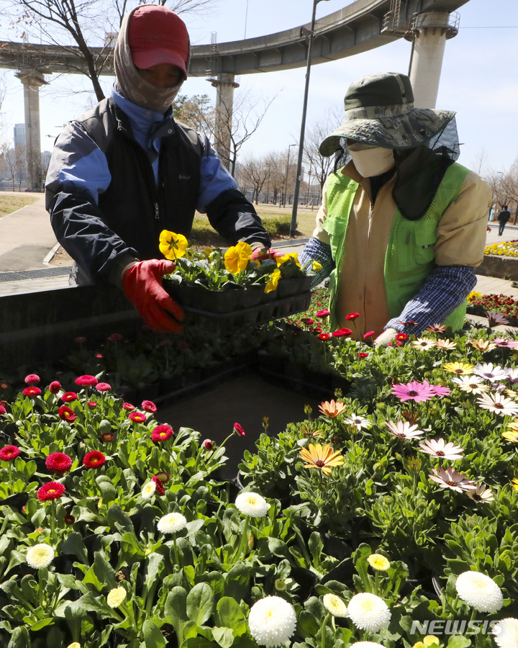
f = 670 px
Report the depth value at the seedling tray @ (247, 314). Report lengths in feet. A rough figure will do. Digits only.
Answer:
6
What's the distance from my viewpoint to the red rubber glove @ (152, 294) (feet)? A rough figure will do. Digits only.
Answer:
5
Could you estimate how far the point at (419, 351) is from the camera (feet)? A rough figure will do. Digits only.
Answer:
6
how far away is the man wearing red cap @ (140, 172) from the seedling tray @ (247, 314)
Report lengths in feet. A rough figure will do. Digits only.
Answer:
2
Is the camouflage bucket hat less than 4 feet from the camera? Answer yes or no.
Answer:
no
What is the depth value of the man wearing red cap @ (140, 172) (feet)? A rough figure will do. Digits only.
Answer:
7
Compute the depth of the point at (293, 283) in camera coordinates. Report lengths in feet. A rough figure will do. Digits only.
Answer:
6
